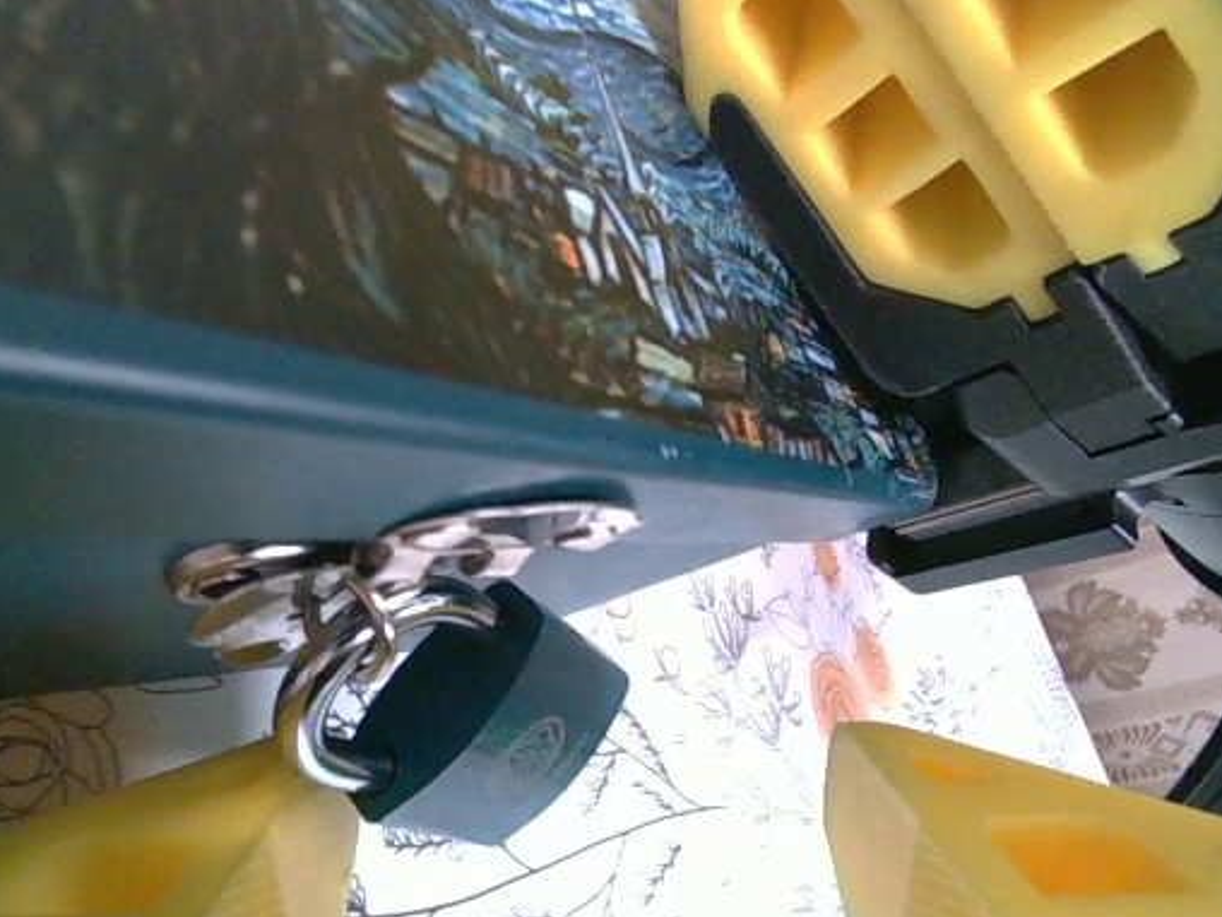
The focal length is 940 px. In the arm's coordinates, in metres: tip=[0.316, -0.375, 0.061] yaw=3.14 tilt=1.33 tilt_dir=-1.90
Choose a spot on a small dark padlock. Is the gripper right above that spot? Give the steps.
Small dark padlock: at (489, 720)
Going straight down, the gripper lands at: (594, 765)
Error right in the image ~ -0.018 m
Error up in the image ~ -0.002 m
Image right, in the arm's axes = (cos(yaw), sin(yaw)) = (cos(3.14), sin(3.14)) = (-1.000, 0.002)
Image up, in the arm's axes = (-sin(yaw), cos(yaw)) = (-0.002, -1.000)
Move = error right * image right + error up * image up = -0.018 * (-1.000, 0.002) + (-0.002) * (-0.002, -1.000) = (0.018, 0.002) m
Goal = tip + move = (0.316, -0.375) + (0.018, 0.002) = (0.334, -0.373) m
Distance to move = sqrt(0.018**2 + 0.002**2) = 0.018 m
Lined up (within 0.02 m)? 0.018 < 0.02, so yes
